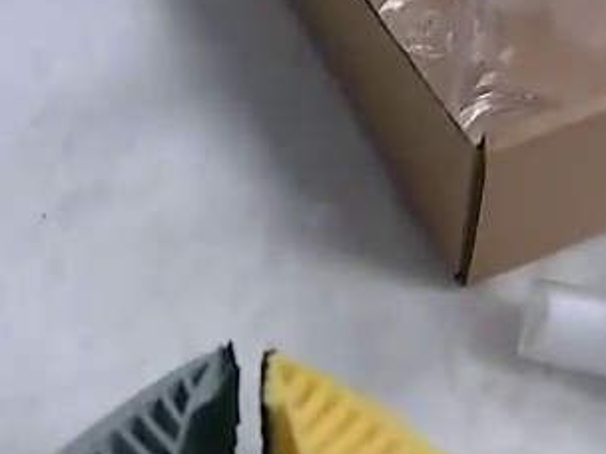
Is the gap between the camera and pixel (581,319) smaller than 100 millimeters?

no

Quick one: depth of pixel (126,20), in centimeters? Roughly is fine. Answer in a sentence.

Pixel (126,20) sits 27 centimeters from the camera.

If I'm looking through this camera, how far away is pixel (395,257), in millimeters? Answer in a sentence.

The distance between the lens and pixel (395,257) is 217 millimeters.

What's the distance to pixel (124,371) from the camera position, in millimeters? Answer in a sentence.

In this image, the depth of pixel (124,371) is roughly 205 millimeters.

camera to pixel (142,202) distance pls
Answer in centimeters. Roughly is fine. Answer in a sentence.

Pixel (142,202) has a depth from the camera of 23 centimeters.

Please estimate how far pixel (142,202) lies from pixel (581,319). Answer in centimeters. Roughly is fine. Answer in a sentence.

The direct distance between pixel (142,202) and pixel (581,319) works out to 11 centimeters.

